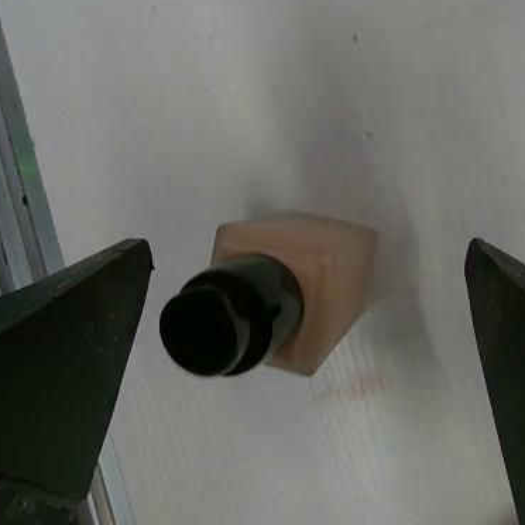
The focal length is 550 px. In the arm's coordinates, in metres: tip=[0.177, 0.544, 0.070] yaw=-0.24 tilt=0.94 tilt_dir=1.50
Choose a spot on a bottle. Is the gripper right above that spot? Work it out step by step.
Bottle: at (280, 295)
Spot straight below the gripper: (305, 256)
Gap right in the picture ≈ 0.004 m
Gap up in the picture ≈ -0.005 m
Picture right, in the arm's axes = (cos(yaw), sin(yaw)) = (cos(-0.24), sin(-0.24)) = (0.971, -0.238)
Picture up, in the arm's axes = (-sin(yaw), cos(yaw)) = (0.238, 0.971)
Move = gap right · picture right + gap up · picture up = 0.004 · (0.971, -0.238) + (-0.005) · (0.238, 0.971) = (0.003, -0.006) m
Target = tip + move = (0.177, 0.544) + (0.003, -0.006) = (0.180, 0.538) m
Distance to move = √(0.003² + (-0.006)²) = 0.007 m
Lined up (within 0.02 m)? 0.007 < 0.02, so yes
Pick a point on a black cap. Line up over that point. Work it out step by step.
Black cap: at (236, 312)
Spot straight below the gripper: (305, 256)
Gap right in the picture ≈ -0.001 m
Gap up in the picture ≈ -0.006 m
Picture right, in the arm's axes = (cos(yaw), sin(yaw)) = (cos(-0.24), sin(-0.24)) = (0.971, -0.238)
Picture up, in the arm's axes = (-sin(yaw), cos(yaw)) = (0.238, 0.971)
Move = gap right · picture right + gap up · picture up = -0.001 · (0.971, -0.238) + (-0.006) · (0.238, 0.971) = (-0.002, -0.006) m
Target = tip + move = (0.177, 0.544) + (-0.002, -0.006) = (0.175, 0.538) m
Distance to move = √((-0.002)² + (-0.006)²) = 0.006 m
Lined up before moving (within 0.02 m)? 0.006 < 0.02, so yes
